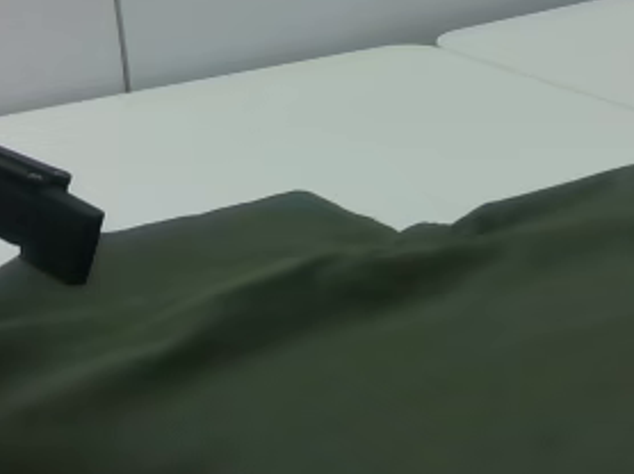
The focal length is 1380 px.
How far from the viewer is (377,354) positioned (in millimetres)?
462

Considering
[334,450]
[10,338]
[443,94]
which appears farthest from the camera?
[443,94]

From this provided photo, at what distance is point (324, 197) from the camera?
64.6 cm

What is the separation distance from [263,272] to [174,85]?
0.368 m

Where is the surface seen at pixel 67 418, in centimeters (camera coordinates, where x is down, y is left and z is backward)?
(5.6, 7.8, -43.2)

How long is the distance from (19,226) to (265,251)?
15.5 centimetres

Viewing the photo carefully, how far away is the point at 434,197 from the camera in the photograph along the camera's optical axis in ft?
2.079

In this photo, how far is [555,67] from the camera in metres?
0.828

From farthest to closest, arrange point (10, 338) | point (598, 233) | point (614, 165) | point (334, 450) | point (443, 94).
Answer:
point (443, 94), point (614, 165), point (598, 233), point (10, 338), point (334, 450)

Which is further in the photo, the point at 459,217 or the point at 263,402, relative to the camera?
the point at 459,217

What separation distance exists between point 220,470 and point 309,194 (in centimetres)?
24.6

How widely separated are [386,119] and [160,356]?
0.318m

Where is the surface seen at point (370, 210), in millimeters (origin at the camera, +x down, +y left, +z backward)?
(-12, -24, -621)

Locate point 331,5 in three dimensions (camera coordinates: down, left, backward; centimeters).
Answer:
(-15.4, -1.0, -91.1)

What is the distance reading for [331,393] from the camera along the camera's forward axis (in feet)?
1.435

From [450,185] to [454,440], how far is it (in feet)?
0.840

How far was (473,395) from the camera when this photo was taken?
429 mm

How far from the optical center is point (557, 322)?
0.477 metres

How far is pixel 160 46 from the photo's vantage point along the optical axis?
34.06 inches

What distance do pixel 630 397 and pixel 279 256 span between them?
0.177 metres

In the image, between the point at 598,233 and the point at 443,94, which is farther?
the point at 443,94

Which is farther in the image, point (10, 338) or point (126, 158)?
point (126, 158)

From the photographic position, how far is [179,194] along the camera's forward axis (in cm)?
66.4
